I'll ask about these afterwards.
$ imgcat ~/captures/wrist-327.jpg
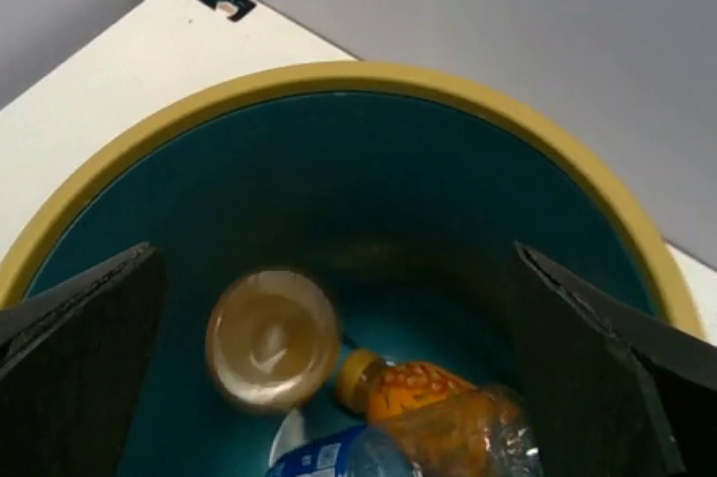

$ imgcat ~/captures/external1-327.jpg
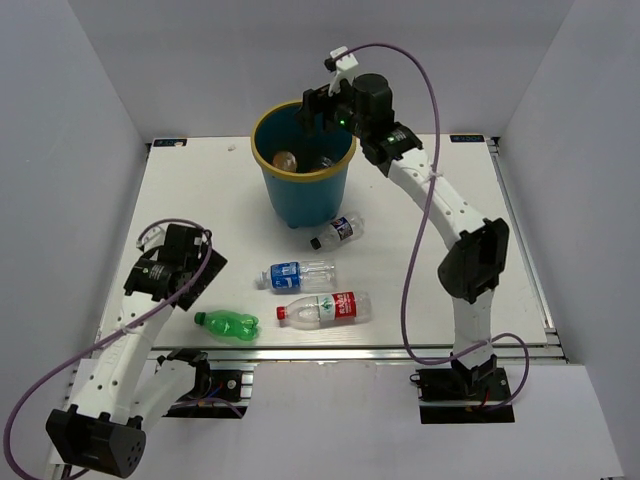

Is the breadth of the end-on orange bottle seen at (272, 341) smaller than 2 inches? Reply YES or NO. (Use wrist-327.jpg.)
NO
